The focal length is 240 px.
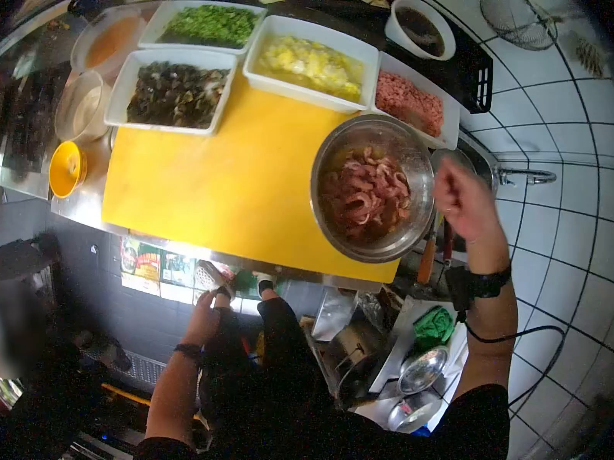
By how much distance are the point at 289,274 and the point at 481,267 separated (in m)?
0.958

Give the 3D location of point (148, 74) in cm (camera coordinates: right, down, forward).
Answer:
(-26.3, -26.2, 26.3)

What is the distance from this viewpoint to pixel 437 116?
405 millimetres

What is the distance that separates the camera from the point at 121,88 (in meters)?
0.240

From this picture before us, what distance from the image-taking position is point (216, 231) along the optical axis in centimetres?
38.9

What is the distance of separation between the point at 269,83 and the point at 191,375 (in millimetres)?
596

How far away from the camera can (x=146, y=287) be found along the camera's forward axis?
1021 millimetres

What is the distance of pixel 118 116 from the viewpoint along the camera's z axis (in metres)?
0.261

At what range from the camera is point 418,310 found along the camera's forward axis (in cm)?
53.7

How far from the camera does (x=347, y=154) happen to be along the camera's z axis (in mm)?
397

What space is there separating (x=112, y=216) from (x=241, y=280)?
2.823 ft

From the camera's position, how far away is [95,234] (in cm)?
90.2

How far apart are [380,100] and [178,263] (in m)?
1.112

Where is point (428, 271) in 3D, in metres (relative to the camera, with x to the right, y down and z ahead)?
(0.257, 0.086, 0.446)

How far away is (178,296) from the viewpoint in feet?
3.540

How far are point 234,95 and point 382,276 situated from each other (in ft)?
1.442

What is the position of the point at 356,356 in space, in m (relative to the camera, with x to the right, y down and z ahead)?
(0.164, 0.415, 0.688)
